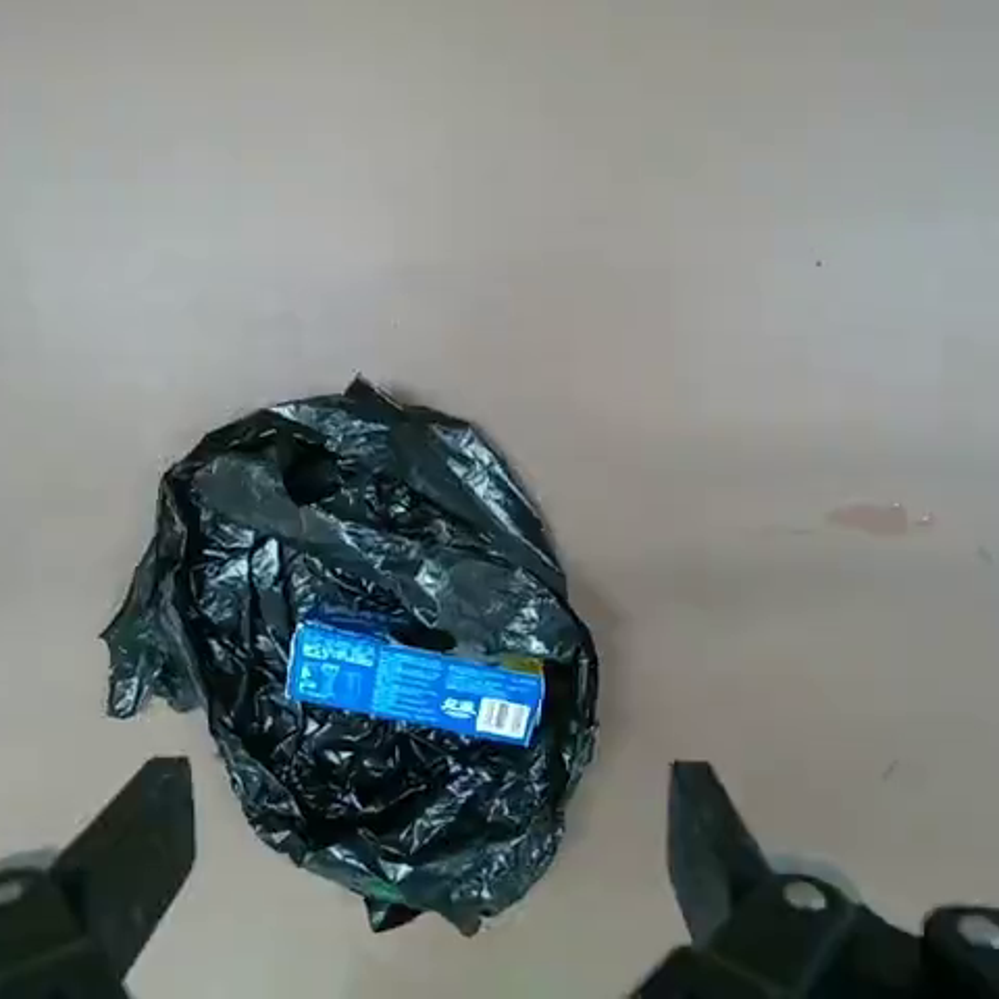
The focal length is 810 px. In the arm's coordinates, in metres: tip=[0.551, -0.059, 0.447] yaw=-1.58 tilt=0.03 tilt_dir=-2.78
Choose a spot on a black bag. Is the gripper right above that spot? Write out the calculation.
Black bag: at (392, 502)
Going straight down, the gripper lands at: (469, 502)
Error right in the image ≈ -0.049 m
Error up in the image ≈ 0.002 m
Image right, in the arm's axes = (cos(yaw), sin(yaw)) = (cos(-1.58), sin(-1.58)) = (-0.009, -1.000)
Image up, in the arm's axes = (-sin(yaw), cos(yaw)) = (1.000, -0.009)
Move = error right × image right + error up × image up = -0.049 × (-0.009, -1.000) + 0.002 × (1.000, -0.009) = (0.002, 0.049) m
New position = tip + move = (0.551, -0.059) + (0.002, 0.049) = (0.553, -0.010) m
Length of the move = √(0.002² + 0.049²) = 0.049 m
Lined up (within 0.02 m)? 0.049 ≥ 0.02, so no
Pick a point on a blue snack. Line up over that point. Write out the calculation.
Blue snack: at (415, 681)
Going straight down, the gripper lands at: (469, 502)
Error right in the image ≈ -0.039 m
Error up in the image ≈ -0.128 m
Image right, in the arm's axes = (cos(yaw), sin(yaw)) = (cos(-1.58), sin(-1.58)) = (-0.009, -1.000)
Image up, in the arm's axes = (-sin(yaw), cos(yaw)) = (1.000, -0.009)
Move = error right × image right + error up × image up = -0.039 × (-0.009, -1.000) + (-0.128) × (1.000, -0.009) = (-0.128, 0.040) m
New position = tip + move = (0.551, -0.059) + (-0.128, 0.040) = (0.423, -0.019) m
Length of the move = √((-0.128)² + 0.040²) = 0.134 m
Lined up before moving (within 0.02 m)? 0.134 ≥ 0.02, so no
